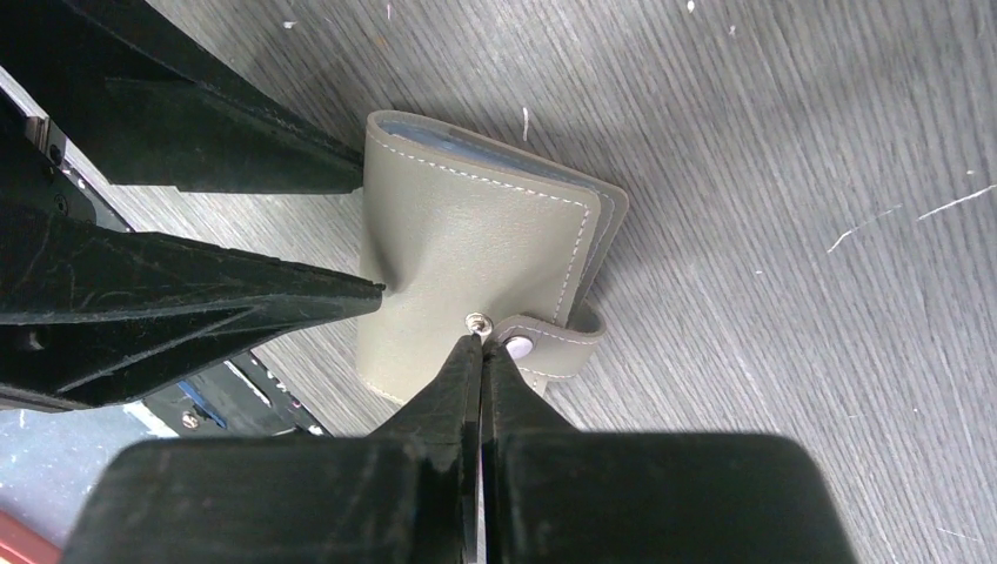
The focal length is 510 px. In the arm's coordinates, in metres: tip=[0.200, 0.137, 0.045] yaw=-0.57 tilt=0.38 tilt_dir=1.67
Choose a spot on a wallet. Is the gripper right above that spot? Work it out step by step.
Wallet: pixel (493, 223)
Where the gripper would land: (488, 335)
Error right in the picture ~ 0.001 m
Error up in the picture ~ 0.037 m
Picture right, in the arm's axes = (cos(yaw), sin(yaw)) = (cos(-0.57), sin(-0.57)) = (0.842, -0.540)
Picture up, in the arm's axes = (-sin(yaw), cos(yaw)) = (0.540, 0.842)
Move = error right * picture right + error up * picture up = 0.001 * (0.842, -0.540) + 0.037 * (0.540, 0.842) = (0.021, 0.031) m
Goal = tip + move = (0.200, 0.137) + (0.021, 0.031) = (0.221, 0.168) m
Distance to move = sqrt(0.021**2 + 0.031**2) = 0.037 m
Lined up (within 0.02 m)? 0.037 >= 0.02, so no
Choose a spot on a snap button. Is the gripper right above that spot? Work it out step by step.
Snap button: pixel (524, 349)
Where the gripper would land: (488, 335)
Error right in the picture ~ 0.012 m
Error up in the picture ~ 0.001 m
Picture right, in the arm's axes = (cos(yaw), sin(yaw)) = (cos(-0.57), sin(-0.57)) = (0.842, -0.540)
Picture up, in the arm's axes = (-sin(yaw), cos(yaw)) = (0.540, 0.842)
Move = error right * picture right + error up * picture up = 0.012 * (0.842, -0.540) + 0.001 * (0.540, 0.842) = (0.011, -0.006) m
Goal = tip + move = (0.200, 0.137) + (0.011, -0.006) = (0.211, 0.131) m
Distance to move = sqrt(0.011**2 + (-0.006)**2) = 0.013 m
Lined up (within 0.02 m)? 0.013 < 0.02, so yes
